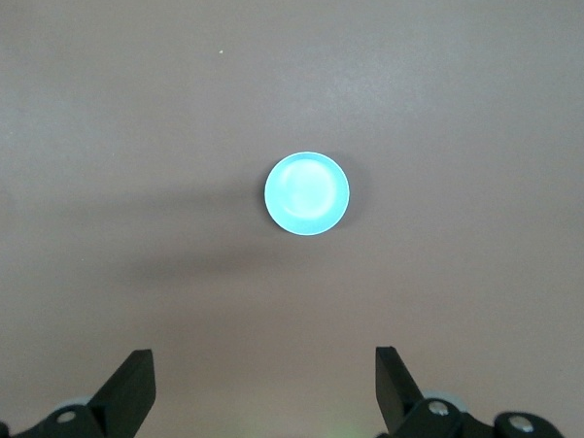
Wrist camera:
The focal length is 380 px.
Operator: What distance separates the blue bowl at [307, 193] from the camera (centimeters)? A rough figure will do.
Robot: About 58 centimeters.
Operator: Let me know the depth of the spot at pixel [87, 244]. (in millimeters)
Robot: About 600 millimeters.
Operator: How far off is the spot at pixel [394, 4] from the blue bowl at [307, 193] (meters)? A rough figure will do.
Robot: About 0.29 meters.
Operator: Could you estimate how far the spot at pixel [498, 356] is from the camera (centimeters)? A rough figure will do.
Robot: About 64 centimeters.
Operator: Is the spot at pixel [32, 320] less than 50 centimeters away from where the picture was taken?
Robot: No.
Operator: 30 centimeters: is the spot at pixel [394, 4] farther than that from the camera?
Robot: Yes.
